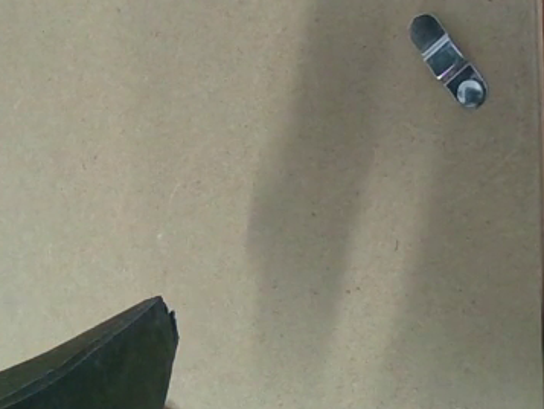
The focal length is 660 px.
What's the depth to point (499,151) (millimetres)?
Around 149 millimetres.

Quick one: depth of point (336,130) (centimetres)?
About 17.2 centimetres from the camera.

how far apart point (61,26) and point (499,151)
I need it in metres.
Roughly 0.145 metres.

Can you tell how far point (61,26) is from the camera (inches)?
Roughly 8.7 inches from the viewpoint.

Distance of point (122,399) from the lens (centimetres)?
It's roughly 12.1 centimetres from the lens.

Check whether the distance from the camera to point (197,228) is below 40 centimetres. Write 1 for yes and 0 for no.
1

